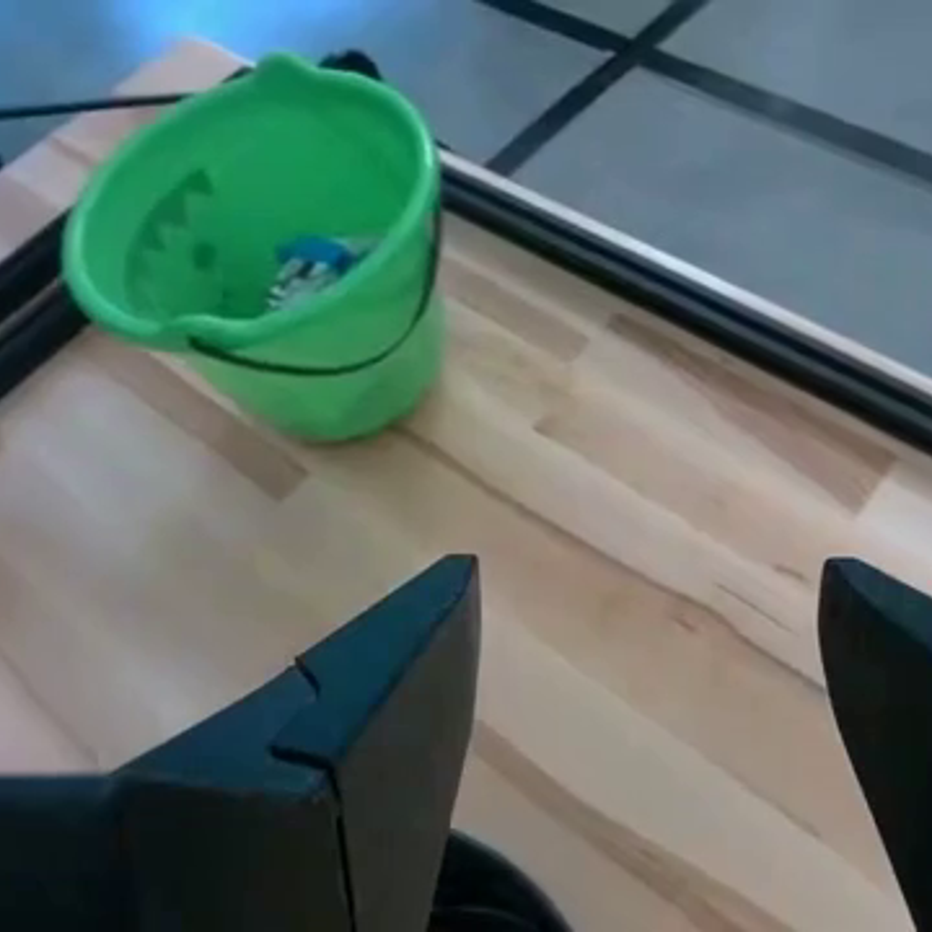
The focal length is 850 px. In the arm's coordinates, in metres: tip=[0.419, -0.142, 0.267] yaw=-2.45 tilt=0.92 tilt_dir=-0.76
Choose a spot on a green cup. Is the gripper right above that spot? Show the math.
Green cup: at (262, 247)
Going straight down, the gripper lands at: (729, 855)
Offset right in the image ≈ -0.226 m
Offset up in the image ≈ 0.298 m
Image right, in the arm's axes = (cos(yaw), sin(yaw)) = (cos(-2.45), sin(-2.45)) = (-0.770, -0.638)
Image up, in the arm's axes = (-sin(yaw), cos(yaw)) = (0.638, -0.770)
Move = offset right × image right + offset up × image up = -0.226 × (-0.770, -0.638) + 0.298 × (0.638, -0.770) = (0.364, -0.085) m
Goal = tip + move = (0.419, -0.142) + (0.364, -0.085) = (0.783, -0.227) m
Length of the move = √(0.364² + (-0.085)²) = 0.374 m
Lined up (within 0.02 m)? 0.374 ≥ 0.02, so no
